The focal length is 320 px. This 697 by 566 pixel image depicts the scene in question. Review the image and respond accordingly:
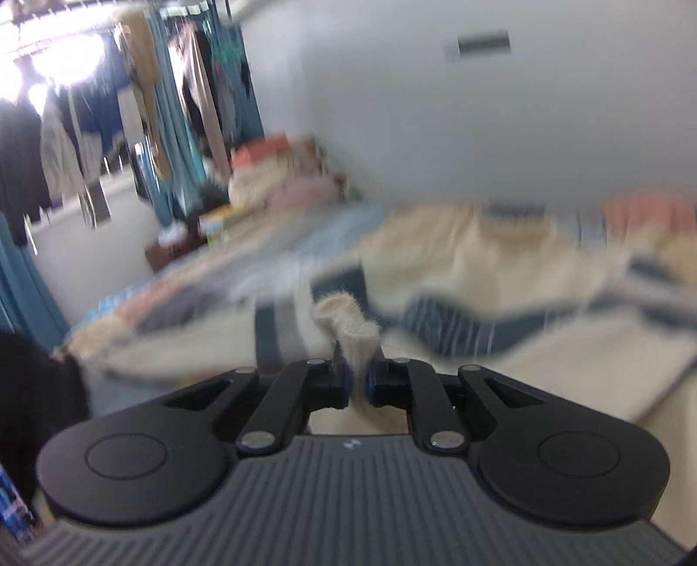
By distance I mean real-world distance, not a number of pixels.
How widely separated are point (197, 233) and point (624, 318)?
2.061 meters

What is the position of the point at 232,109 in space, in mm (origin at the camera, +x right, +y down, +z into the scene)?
(-696, -921, 1610)

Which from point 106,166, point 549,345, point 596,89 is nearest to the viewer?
point 549,345

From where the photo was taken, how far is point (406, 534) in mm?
34

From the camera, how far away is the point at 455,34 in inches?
49.58

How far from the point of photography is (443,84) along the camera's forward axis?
144.4 cm

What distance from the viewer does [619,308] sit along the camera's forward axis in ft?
0.850

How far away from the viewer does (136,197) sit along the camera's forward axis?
2.015 m

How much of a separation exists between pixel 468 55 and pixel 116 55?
174.7 cm

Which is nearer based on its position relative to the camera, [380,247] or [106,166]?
[380,247]

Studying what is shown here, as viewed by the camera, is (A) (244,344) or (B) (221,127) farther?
(B) (221,127)

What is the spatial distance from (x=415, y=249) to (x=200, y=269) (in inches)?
22.34

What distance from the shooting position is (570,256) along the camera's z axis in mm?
419

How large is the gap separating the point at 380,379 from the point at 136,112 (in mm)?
1555

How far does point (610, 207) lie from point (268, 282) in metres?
0.780

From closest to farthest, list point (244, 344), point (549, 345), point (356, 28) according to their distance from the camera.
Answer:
point (549, 345) → point (244, 344) → point (356, 28)

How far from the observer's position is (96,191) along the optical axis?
136.3 cm

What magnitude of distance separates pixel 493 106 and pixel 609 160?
0.658 metres

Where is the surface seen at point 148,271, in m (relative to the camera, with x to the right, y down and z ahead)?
(-1.565, 0.023, 2.110)

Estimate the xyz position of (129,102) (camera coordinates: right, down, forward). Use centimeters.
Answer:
(-99.4, -73.9, 103.3)

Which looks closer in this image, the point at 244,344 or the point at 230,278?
the point at 244,344

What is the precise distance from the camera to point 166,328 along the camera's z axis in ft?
1.828

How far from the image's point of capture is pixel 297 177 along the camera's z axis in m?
1.917
